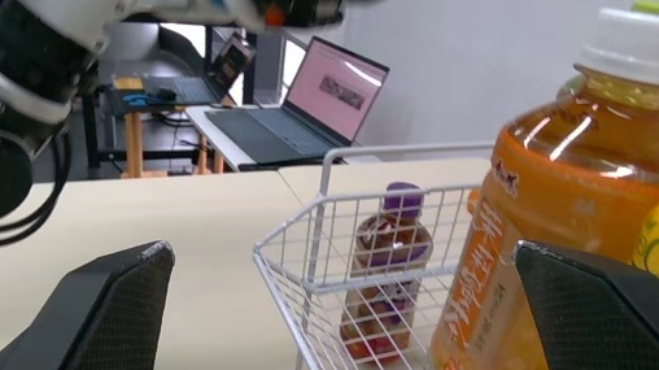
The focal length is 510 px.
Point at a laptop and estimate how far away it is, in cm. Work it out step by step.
Position in the image: (336, 85)
Endpoints: (245, 152), (373, 61)
Apparent size = √((373 − 245)² + (152 − 61)²) = 157 px
Real size ≈ 35.8 cm
Depth = focal length × real size ÷ apparent size = 510 × 35.8 ÷ 157 = 116.3 cm
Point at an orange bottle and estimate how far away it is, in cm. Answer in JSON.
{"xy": [581, 168], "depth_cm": 14.2}
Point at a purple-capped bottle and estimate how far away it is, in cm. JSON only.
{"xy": [393, 243], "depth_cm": 38.6}
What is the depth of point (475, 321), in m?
0.179
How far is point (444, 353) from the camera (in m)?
0.198
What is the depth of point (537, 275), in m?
0.097
